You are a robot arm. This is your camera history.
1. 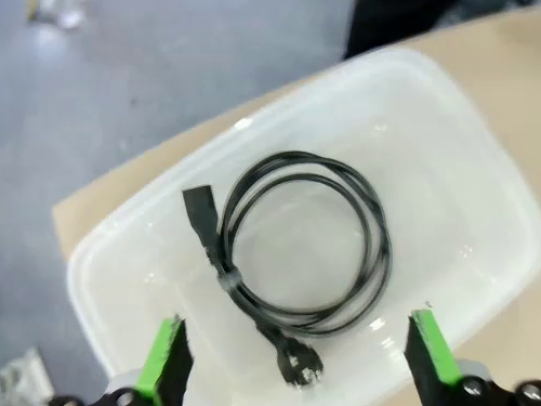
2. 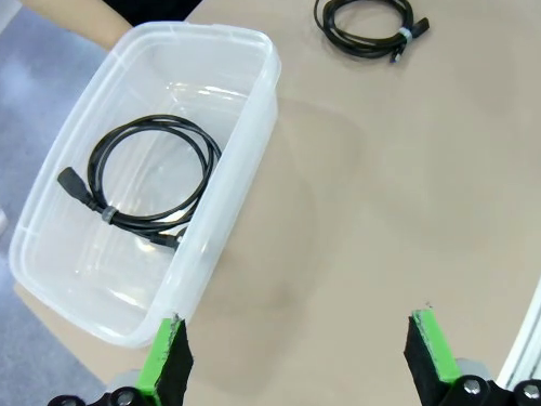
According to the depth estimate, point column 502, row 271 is 0.36 m from the camera.
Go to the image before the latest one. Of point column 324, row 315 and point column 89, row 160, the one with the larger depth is point column 89, row 160.
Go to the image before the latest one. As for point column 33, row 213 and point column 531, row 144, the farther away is point column 33, row 213.
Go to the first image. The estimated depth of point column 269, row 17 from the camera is 1.45 m.
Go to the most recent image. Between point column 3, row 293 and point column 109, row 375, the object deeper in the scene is point column 3, row 293.
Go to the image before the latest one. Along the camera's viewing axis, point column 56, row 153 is 1.45 m out.
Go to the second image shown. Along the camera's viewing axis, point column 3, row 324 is 1.52 m out.
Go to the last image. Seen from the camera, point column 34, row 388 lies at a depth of 1.38 m.
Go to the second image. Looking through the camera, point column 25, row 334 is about 1.48 m away.
